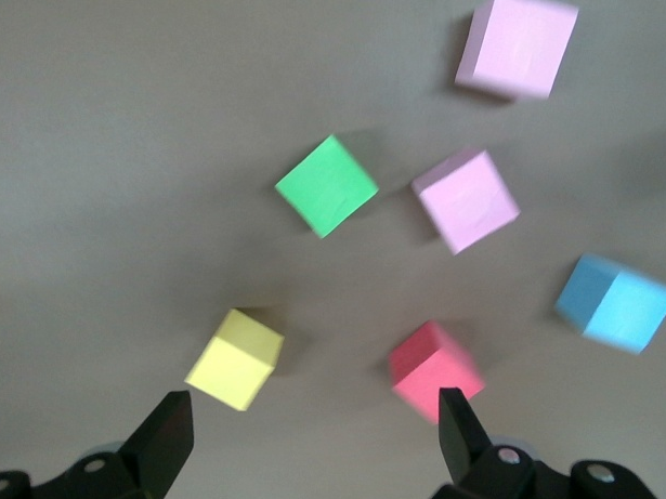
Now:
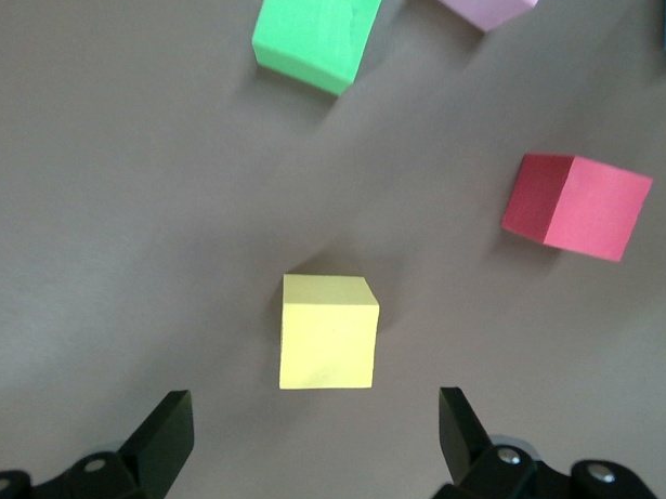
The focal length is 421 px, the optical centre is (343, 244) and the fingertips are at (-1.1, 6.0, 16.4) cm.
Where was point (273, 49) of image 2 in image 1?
[285, 195]
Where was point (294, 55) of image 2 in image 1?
[296, 205]
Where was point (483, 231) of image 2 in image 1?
[375, 353]
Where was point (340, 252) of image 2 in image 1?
[276, 314]
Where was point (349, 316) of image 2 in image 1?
[250, 364]
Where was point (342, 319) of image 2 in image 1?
[245, 363]
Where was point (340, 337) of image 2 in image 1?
[238, 373]
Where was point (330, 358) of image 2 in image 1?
[226, 382]
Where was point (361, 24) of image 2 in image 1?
[345, 209]
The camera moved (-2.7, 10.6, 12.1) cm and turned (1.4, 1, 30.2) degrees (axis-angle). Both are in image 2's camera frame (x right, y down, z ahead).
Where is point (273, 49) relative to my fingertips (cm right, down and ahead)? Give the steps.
In image 1: (285, 195)
Lens distortion: small
With the camera's turn undone = (285, 195) rotated by (-1.4, -1, -30.2) degrees = (264, 243)
Shift in y = 243 - 49 = 194 px
Pixels from centre = 243 - 244 = -1 px
Depth = (focal length * move down - pixels from centre * move ahead) / shift = (421 * 10.6 - (-1) * 12.1) / 194 = (4462.6 - (-12.1)) / 194 = 4474.7 / 194 = 23.1 cm
Right of the camera: about -3.9 cm
Down from the camera: about -10.8 cm
Offset = (right, down, depth) - fingertips = (-3.9, -10.8, 23.1) - (-1.1, 6.0, 16.4) = (-2.8, -16.8, 6.7) cm
Between the fingers? no
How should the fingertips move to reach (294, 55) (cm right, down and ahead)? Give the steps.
In image 1: (296, 205)
Lens distortion: small
With the camera's turn undone = (296, 205) rotated by (-1.4, -1, -30.2) degrees = (278, 246)
Shift in y = 246 - 55 = 191 px
Pixels from centre = 246 - 244 = 2 px
Depth = (focal length * move down - pixels from centre * move ahead) / shift = (421 * 10.6 - 2 * 12.1) / 191 = (4462.6 - 24.2) / 191 = 4438.4 / 191 = 23.2 cm
Right of the camera = (x - centre x) * depth / focal length = (294 - 343) * 23.2 / 421 = -2.7 cm
Down from the camera = (y - centre y) * depth / focal length = (55 - 244) * 23.2 / 421 = -10.4 cm
Offset = (right, down, depth) - fingertips = (-2.7, -10.4, 23.2) - (-1.1, 6.0, 16.4) = (-1.6, -16.4, 6.8) cm
Between the fingers? no
